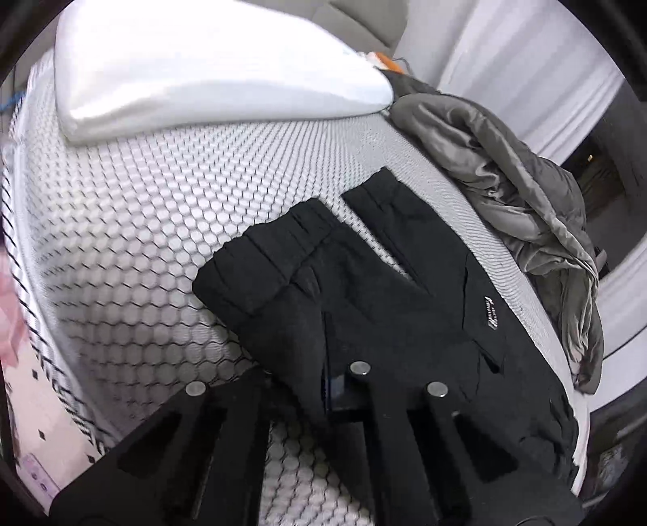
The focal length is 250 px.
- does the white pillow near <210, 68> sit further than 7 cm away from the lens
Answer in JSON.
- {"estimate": true}
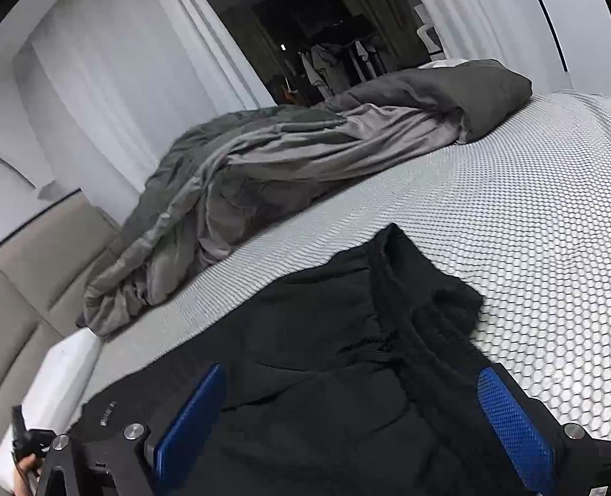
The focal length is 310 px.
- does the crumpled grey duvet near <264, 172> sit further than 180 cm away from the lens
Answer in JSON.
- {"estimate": false}
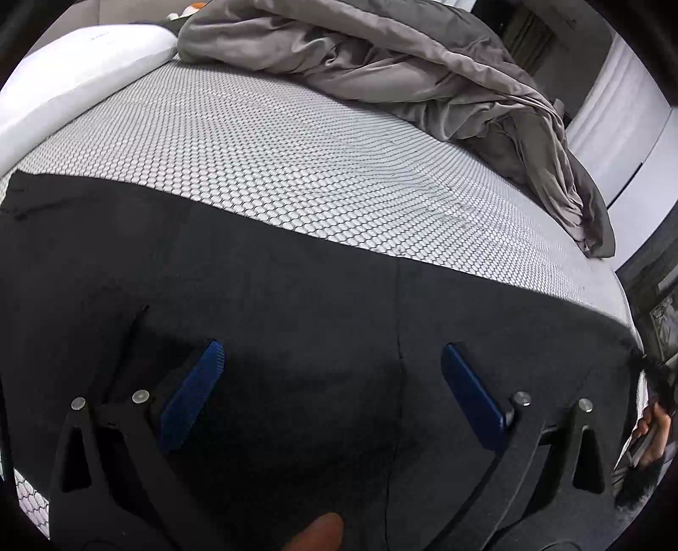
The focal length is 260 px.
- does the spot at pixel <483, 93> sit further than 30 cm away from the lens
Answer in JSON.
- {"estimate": true}
